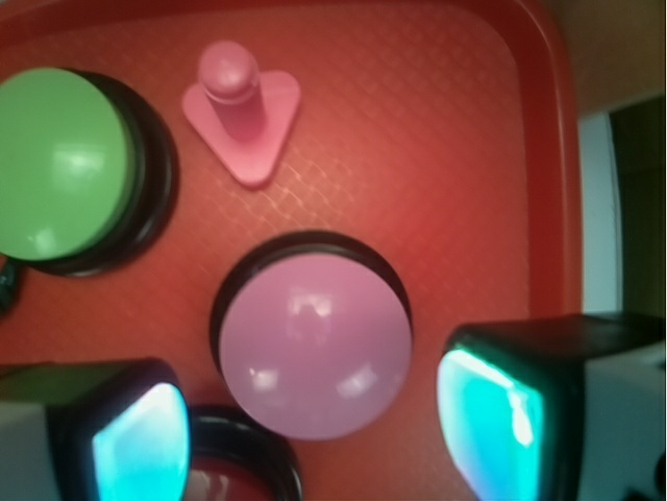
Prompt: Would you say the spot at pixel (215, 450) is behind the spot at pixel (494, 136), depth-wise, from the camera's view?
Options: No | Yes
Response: No

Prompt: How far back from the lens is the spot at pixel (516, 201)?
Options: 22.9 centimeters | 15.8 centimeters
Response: 15.8 centimeters

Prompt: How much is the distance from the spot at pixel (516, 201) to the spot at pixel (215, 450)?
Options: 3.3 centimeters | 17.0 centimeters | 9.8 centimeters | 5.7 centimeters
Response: 17.0 centimeters

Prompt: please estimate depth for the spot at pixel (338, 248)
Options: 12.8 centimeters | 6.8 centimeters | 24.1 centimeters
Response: 12.8 centimeters

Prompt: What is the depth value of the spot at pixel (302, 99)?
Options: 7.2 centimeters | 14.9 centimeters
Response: 14.9 centimeters

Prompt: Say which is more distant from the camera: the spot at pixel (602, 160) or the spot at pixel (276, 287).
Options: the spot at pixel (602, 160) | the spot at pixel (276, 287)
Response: the spot at pixel (602, 160)

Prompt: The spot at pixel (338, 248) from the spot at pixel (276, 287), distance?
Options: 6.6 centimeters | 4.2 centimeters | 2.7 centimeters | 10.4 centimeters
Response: 2.7 centimeters

